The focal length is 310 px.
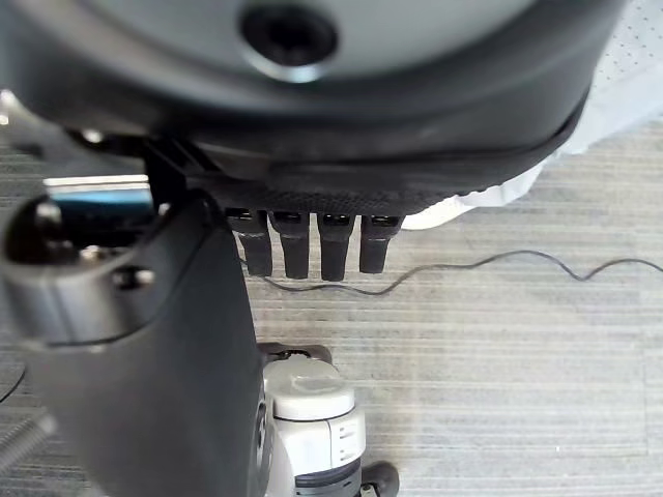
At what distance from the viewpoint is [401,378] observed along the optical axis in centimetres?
55.2

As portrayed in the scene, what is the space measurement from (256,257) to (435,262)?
48.0 cm

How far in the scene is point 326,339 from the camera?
561mm

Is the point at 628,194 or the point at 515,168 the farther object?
the point at 628,194

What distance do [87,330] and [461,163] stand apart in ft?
0.234

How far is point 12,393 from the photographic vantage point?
0.558 meters

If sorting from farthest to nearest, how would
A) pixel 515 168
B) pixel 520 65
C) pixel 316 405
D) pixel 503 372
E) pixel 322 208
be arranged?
1. pixel 503 372
2. pixel 316 405
3. pixel 322 208
4. pixel 515 168
5. pixel 520 65

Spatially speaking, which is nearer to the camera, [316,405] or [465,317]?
[316,405]

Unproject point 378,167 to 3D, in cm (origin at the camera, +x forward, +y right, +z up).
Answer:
(6.4, 1.0, 1.9)

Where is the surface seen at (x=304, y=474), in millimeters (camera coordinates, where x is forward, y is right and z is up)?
(272, -23, -187)

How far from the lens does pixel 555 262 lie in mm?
563

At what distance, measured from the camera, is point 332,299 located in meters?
0.568

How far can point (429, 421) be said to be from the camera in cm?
54.5

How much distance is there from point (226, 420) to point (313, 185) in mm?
61

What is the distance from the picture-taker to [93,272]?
0.143 feet

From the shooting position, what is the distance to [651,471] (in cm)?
52.5

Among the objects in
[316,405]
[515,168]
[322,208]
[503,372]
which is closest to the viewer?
[515,168]

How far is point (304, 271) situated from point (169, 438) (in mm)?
118

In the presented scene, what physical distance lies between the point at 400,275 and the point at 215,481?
20.21 inches

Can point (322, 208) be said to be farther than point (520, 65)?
Yes

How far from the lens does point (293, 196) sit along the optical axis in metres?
0.081

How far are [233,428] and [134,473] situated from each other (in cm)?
2.4

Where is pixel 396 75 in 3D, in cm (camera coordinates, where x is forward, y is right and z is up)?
(4.5, 0.9, 2.7)
